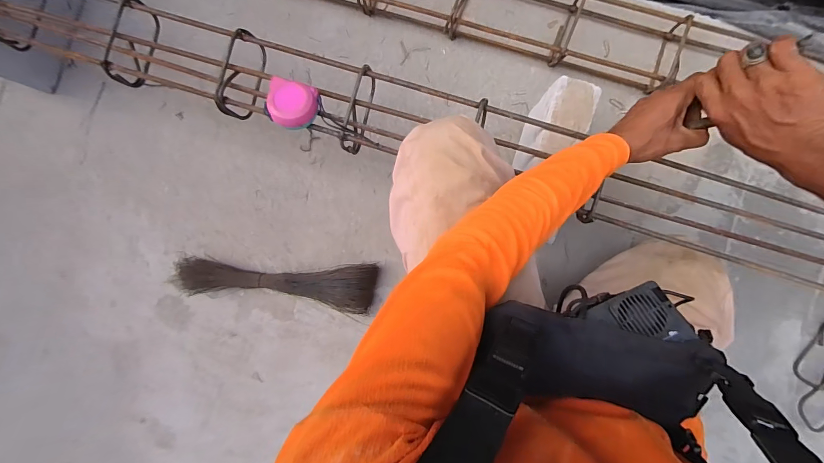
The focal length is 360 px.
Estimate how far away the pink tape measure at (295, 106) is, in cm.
59.2
